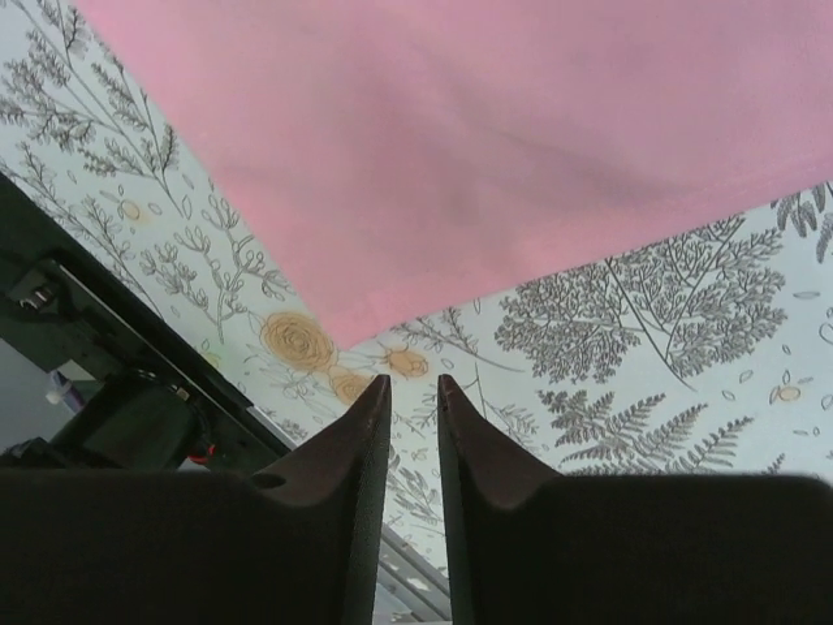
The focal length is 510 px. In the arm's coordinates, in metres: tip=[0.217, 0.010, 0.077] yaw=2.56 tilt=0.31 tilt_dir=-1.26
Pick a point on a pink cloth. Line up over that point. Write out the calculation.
Pink cloth: at (423, 155)
Going straight down, the gripper lands at: (457, 257)
Error right in the picture ~ -0.015 m
Error up in the picture ~ 0.041 m
Picture right, in the arm's axes = (cos(yaw), sin(yaw)) = (cos(2.56), sin(2.56)) = (-0.836, 0.549)
Picture up, in the arm's axes = (-sin(yaw), cos(yaw)) = (-0.549, -0.836)
Move = error right * picture right + error up * picture up = -0.015 * (-0.836, 0.549) + 0.041 * (-0.549, -0.836) = (-0.010, -0.043) m
Goal = tip + move = (0.217, 0.010) + (-0.010, -0.043) = (0.207, -0.033) m
Distance to move = sqrt((-0.010)**2 + (-0.043)**2) = 0.044 m
Already lined up (within 0.02 m)? 0.044 >= 0.02, so no
